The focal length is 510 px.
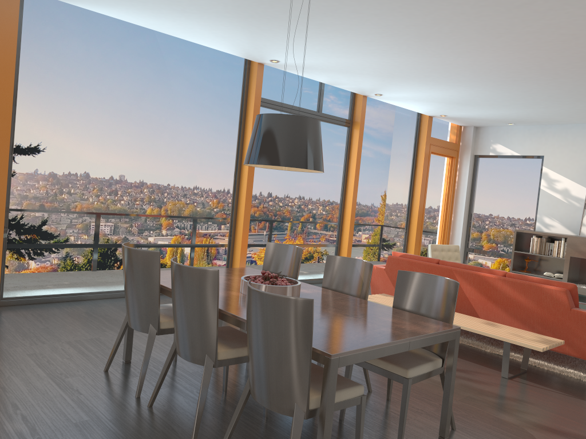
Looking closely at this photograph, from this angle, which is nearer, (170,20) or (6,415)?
(6,415)

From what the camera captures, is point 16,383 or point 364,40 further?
point 364,40

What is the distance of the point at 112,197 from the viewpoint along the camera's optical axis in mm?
5889

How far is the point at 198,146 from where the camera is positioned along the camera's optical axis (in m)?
6.59

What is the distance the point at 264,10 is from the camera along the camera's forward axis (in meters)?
4.85

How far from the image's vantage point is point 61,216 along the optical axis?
18.1ft

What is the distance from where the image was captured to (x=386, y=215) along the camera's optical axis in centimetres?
943

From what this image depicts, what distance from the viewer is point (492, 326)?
15.8 feet

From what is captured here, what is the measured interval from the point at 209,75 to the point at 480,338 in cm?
459

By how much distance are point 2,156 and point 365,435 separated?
4.20 metres

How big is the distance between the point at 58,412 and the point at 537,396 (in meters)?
3.52

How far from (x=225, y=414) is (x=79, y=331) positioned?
2079 millimetres

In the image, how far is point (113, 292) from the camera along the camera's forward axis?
6.00 metres

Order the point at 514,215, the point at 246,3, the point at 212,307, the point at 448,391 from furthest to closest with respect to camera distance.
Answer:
the point at 514,215 > the point at 246,3 > the point at 448,391 > the point at 212,307

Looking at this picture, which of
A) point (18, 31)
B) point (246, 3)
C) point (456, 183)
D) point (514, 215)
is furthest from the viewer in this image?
point (456, 183)

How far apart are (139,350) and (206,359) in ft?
5.12

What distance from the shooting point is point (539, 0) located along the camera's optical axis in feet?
13.2

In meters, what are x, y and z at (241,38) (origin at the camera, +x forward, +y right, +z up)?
(5.83, -0.60, 2.03)

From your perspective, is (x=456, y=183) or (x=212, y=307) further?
(x=456, y=183)

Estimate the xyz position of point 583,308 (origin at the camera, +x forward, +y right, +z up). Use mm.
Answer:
(6586, 3769, -1212)

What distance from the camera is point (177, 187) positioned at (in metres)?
6.44

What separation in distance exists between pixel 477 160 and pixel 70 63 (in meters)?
8.06

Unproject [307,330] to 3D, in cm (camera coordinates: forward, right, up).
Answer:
(233, 7, -53)
